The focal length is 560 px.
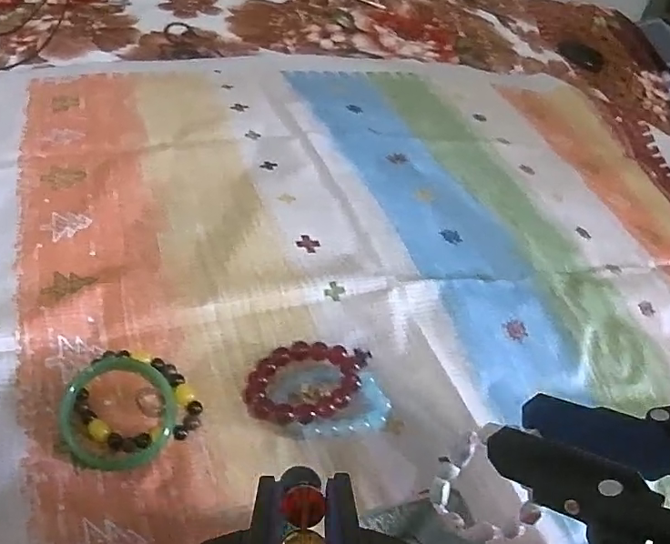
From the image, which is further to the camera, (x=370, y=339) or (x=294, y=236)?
(x=294, y=236)

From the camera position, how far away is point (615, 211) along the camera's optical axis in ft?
2.121

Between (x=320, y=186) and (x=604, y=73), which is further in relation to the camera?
(x=604, y=73)

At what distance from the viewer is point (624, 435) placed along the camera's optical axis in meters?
0.153

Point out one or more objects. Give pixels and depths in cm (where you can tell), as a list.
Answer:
- green bangle (120, 412)
- dark red bead bracelet (307, 380)
- striped cloth (382, 214): 50.7 cm
- floral bedsheet (292, 5): 81.9 cm
- yellow-and-black bead bracelet (187, 408)

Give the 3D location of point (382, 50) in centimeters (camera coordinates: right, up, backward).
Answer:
(7.6, 34.5, -81.9)

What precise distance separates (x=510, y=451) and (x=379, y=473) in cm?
18.0

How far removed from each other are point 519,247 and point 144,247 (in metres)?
0.342

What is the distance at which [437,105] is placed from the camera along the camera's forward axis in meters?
0.723

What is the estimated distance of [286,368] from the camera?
1.200 ft

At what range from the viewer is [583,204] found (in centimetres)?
63.3

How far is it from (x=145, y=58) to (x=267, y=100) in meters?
0.186

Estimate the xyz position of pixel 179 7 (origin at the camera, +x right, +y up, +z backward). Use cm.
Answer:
(-22.2, 40.4, -75.2)

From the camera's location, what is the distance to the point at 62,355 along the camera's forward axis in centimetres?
33.5

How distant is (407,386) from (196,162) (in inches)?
11.37

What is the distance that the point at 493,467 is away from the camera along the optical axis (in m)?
0.178

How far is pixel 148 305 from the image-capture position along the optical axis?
1.246ft

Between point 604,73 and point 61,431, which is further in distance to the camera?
point 604,73
